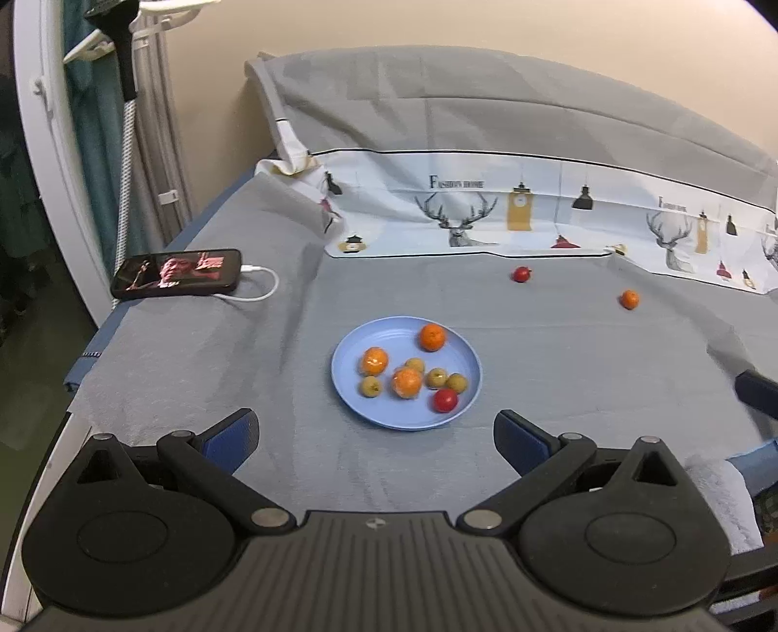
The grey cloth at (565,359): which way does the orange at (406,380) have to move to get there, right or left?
Right.

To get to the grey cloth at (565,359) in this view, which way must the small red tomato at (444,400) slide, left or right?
Right.

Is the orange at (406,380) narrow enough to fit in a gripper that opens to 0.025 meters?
No.

